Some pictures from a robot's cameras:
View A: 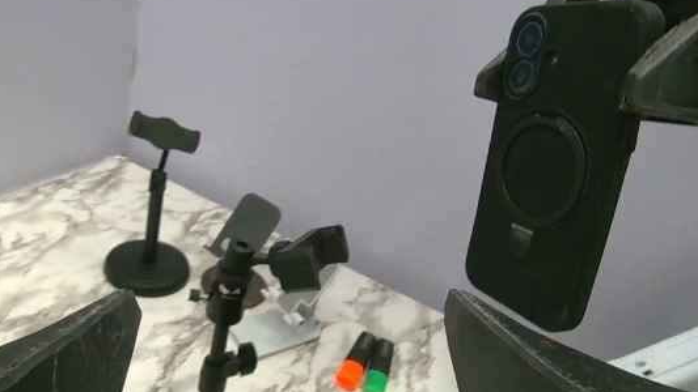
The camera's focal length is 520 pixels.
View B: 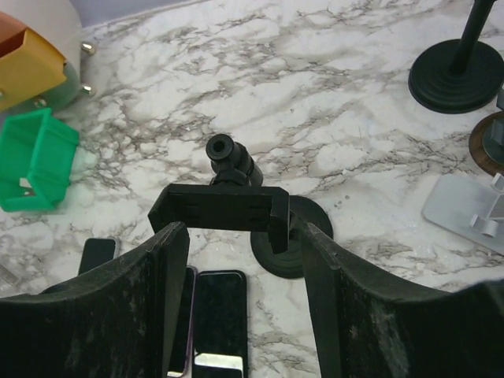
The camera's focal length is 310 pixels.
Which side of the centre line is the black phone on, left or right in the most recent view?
Left.
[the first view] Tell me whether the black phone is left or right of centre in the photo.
Right.
